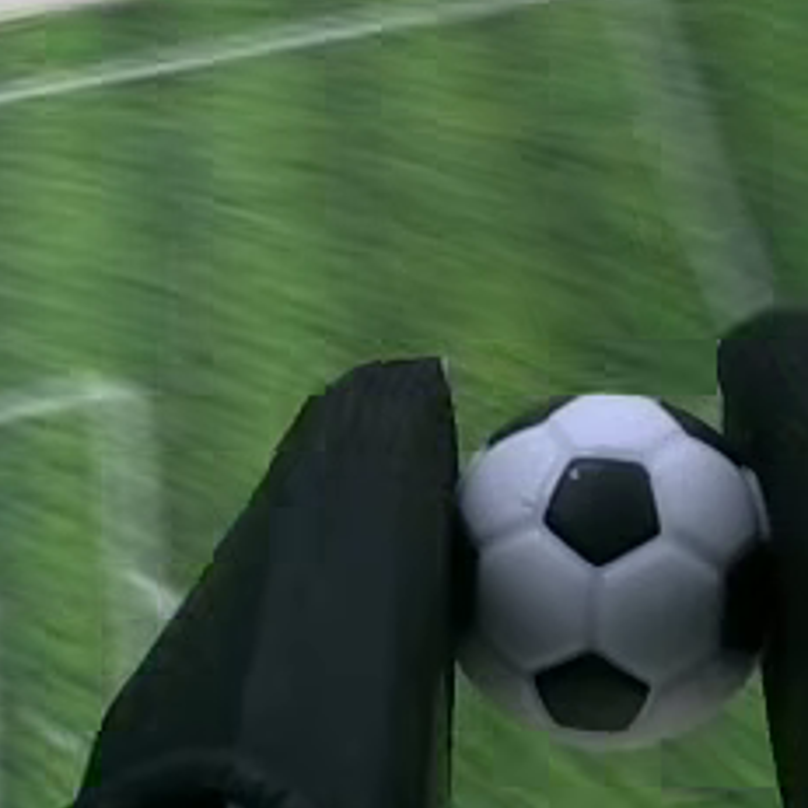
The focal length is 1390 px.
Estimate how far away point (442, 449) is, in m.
0.09
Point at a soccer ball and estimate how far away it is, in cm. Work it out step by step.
Location: (610, 568)
Opposite edges: (613, 397), (613, 746)
Apparent size = 746 - 397 = 349 px
True size ≈ 2.2 cm
Depth = focal length * true size / apparent size = 1390 * 2.2 / 349 = 8.8 cm
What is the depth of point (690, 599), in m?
0.08
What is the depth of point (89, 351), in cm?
16.8
